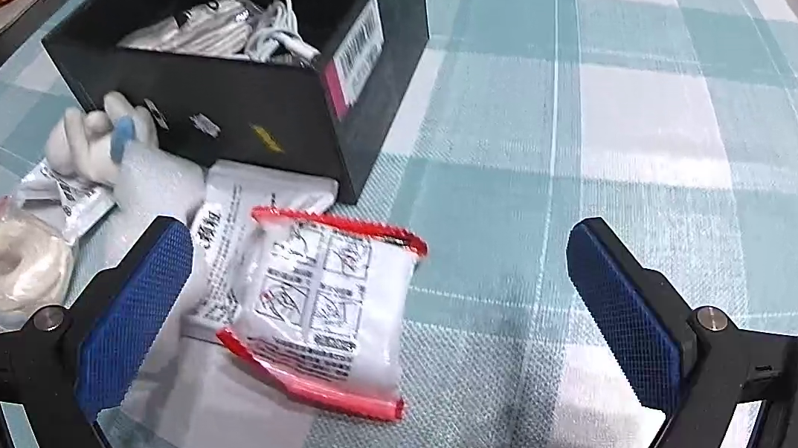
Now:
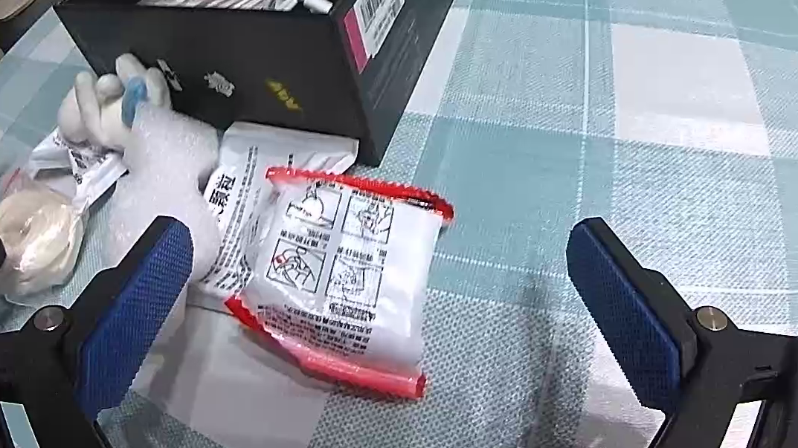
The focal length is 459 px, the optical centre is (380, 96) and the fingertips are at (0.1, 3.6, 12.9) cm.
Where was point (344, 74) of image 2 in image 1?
[324, 118]
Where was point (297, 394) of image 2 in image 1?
[284, 418]
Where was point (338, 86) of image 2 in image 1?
[318, 129]
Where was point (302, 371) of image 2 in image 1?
[288, 396]
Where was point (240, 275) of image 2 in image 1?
[228, 307]
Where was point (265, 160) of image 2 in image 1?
[249, 199]
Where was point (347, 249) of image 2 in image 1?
[329, 285]
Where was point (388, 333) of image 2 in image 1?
[368, 361]
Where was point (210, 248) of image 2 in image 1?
[199, 281]
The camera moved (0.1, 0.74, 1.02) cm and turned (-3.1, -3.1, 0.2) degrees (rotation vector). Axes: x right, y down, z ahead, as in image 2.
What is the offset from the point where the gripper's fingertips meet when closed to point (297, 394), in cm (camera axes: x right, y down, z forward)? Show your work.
In image 1: (284, 418)
Lens distortion: too large to triangulate
Depth ≈ 12.1 cm
Right of the camera ≈ -2.6 cm
Down from the camera ≈ 9.5 cm
Offset = (right, down, depth) − fingertips = (-2.6, 9.5, 12.1) − (0.1, 3.6, 12.9) = (-2.7, 5.9, -0.8) cm
Between the fingers? no
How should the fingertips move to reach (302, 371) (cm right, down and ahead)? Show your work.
In image 1: (288, 396)
Lens distortion: too large to triangulate
Depth ≈ 12.7 cm
Right of the camera ≈ -2.5 cm
Down from the camera ≈ 8.9 cm
Offset = (right, down, depth) − fingertips = (-2.5, 8.9, 12.7) − (0.1, 3.6, 12.9) = (-2.6, 5.3, -0.2) cm
Between the fingers? no
